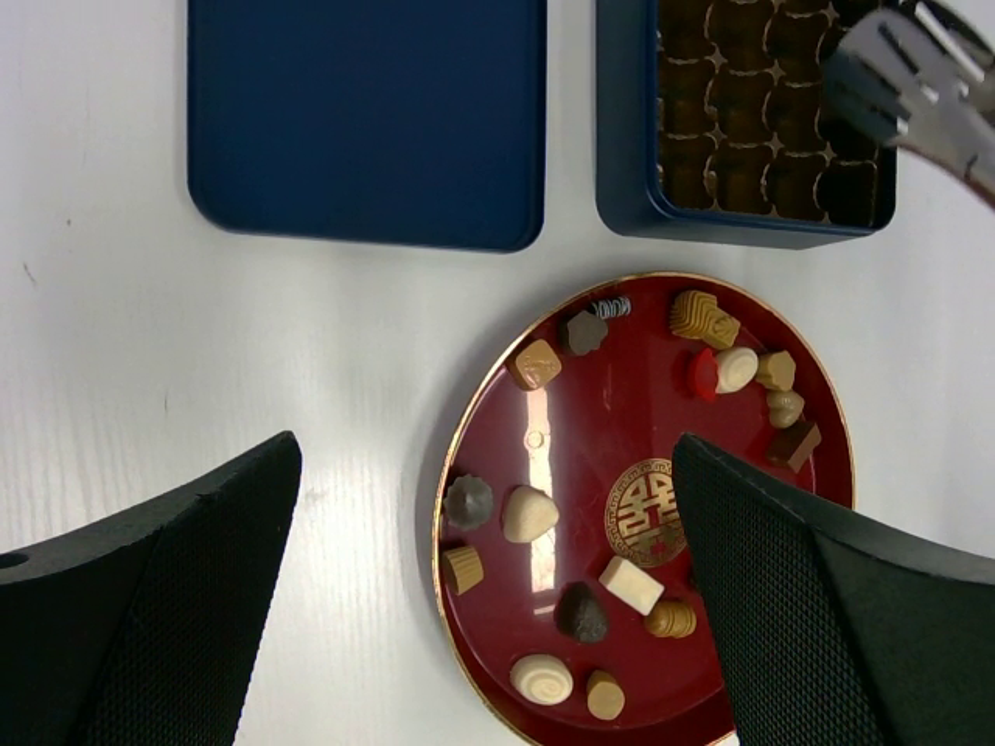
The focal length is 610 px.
If the camera swivels sideways, in which direction, right or left, is the square dark-blue tin at (723, 148) lost before it is ever centred?
Answer: left
In which direction, right or left, would the square dark-blue tin at (723, 148) travel across the frame if it were taken away from the middle?
Answer: right
